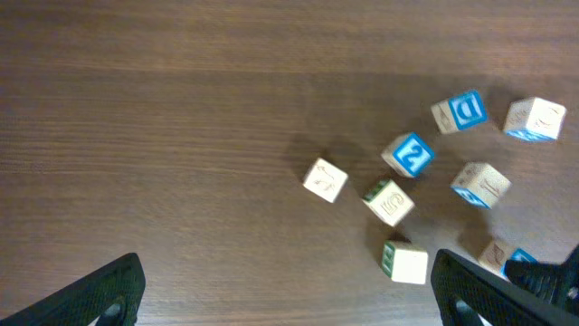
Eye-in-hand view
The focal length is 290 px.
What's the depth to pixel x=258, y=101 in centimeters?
29.9
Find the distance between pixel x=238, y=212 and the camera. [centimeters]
29.8
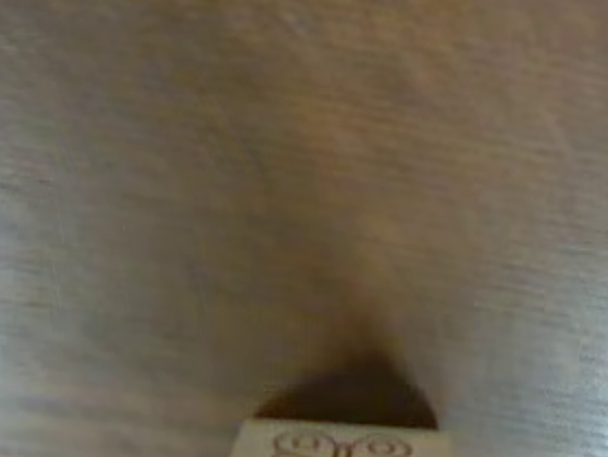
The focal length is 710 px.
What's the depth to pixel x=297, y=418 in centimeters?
10.7
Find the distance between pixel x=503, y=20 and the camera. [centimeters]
8.8
